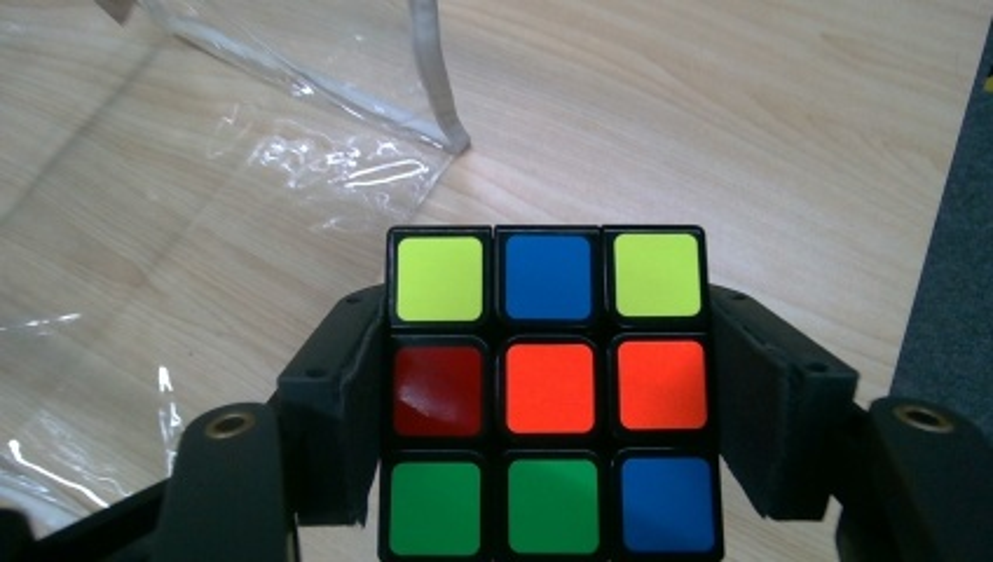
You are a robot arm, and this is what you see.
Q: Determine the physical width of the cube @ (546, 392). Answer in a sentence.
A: I'd put it at 1.4cm.
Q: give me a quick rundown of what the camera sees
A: A black gripper is holding a scrambled puzzle cube with yellow-green, blue, red, orange and green stickers facing the camera. Behind it is a light wood-grain surface with clear, shiny plastic on the left. A dark blue-grey area shows at the right edge.
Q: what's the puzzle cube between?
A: The two black gripper fingers
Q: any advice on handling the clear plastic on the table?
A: Grip an edge gently, it's thin and flexible
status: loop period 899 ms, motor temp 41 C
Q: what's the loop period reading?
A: The loop period is 899 ms.
